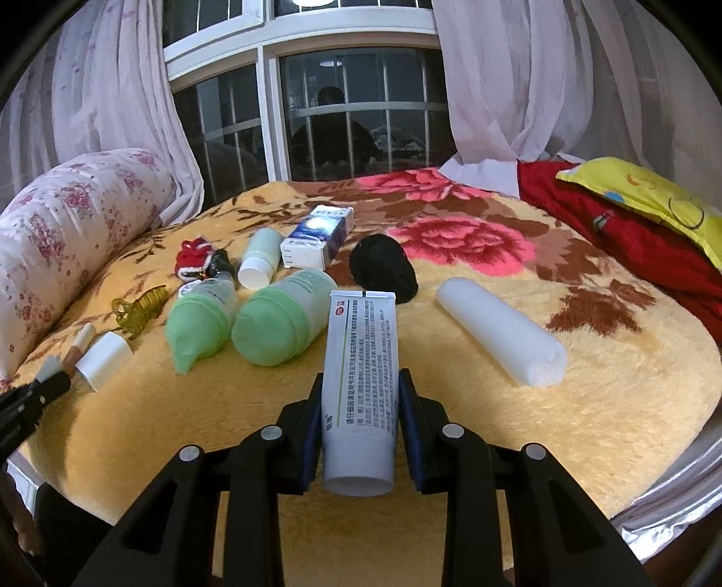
What's the camera depth reading for point column 224, row 151?
65.2 cm

Let me know whether point column 150, row 477 is farther from the camera than 4 cm. (Y/N)
Y

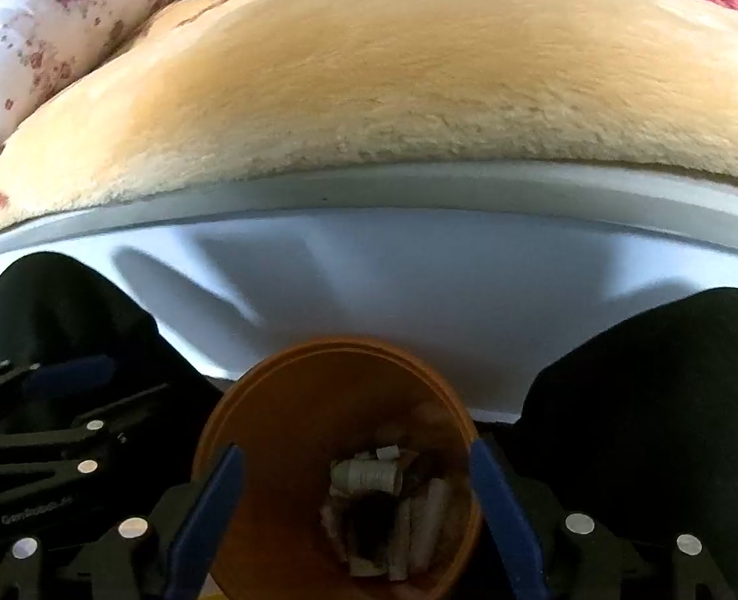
What's the camera depth reading for point column 340, row 140?
14.3 cm

Let me know whether point column 689, row 253 is farther from the camera than 30 cm. (Y/N)
N

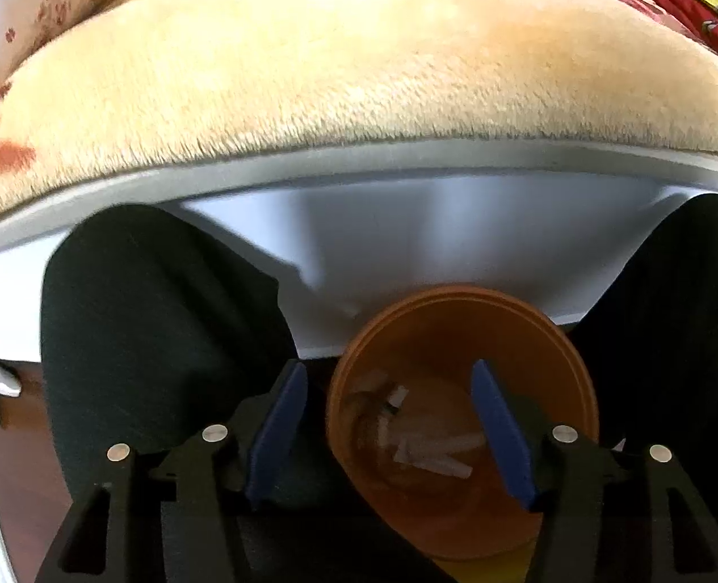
What's the camera depth reading for point column 267, row 451?
8.1 cm

Let me know whether point column 494, row 167 is farther from the camera than 40 cm. (Y/N)
N

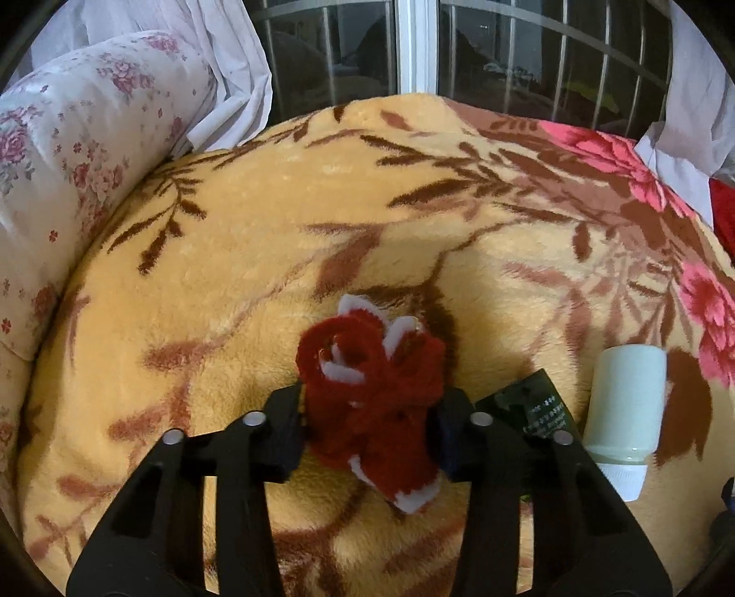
What's the camera depth reading for point column 479, row 224?
18.2 cm

Let me know whether point column 430, row 203 is farther from the camera than 10 cm. (Y/N)
Y

